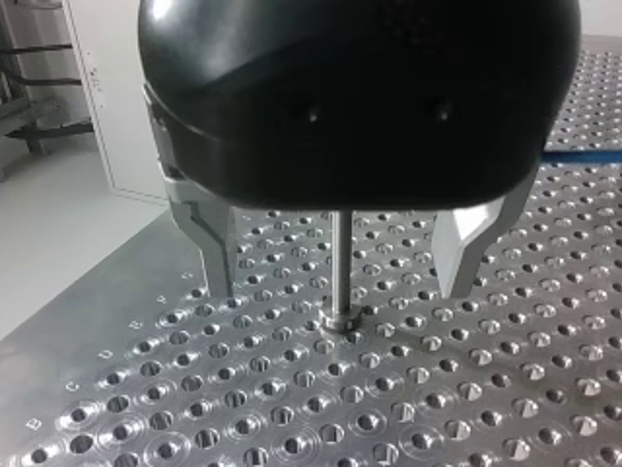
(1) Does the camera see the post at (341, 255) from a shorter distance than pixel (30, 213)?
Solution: Yes
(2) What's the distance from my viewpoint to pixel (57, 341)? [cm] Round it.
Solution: It's about 25 centimeters away.
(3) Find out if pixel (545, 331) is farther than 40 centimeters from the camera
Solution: No
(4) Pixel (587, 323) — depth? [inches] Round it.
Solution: Pixel (587, 323) sits about 10 inches away.
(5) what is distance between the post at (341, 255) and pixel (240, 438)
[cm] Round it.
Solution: About 8 centimeters apart.
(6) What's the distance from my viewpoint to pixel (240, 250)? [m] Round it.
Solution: Somewhere near 0.31 meters.
